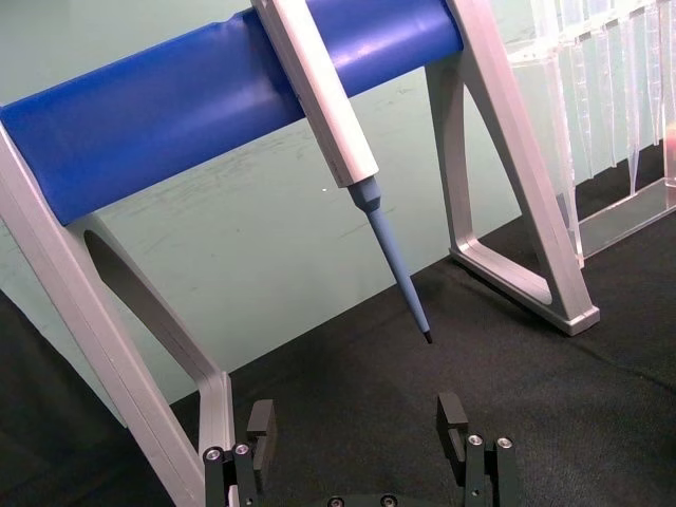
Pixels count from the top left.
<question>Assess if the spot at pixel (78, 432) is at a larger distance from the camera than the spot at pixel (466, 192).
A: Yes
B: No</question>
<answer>A</answer>
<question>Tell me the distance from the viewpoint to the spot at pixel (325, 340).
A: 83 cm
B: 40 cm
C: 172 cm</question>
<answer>B</answer>
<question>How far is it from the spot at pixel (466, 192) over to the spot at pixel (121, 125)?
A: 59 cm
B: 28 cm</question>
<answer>B</answer>
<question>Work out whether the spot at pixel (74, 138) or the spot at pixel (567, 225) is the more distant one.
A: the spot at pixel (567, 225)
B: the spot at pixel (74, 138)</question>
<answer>A</answer>
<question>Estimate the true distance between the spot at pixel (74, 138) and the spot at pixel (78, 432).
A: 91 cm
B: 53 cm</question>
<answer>B</answer>
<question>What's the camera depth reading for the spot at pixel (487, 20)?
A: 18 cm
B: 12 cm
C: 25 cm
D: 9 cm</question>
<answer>C</answer>
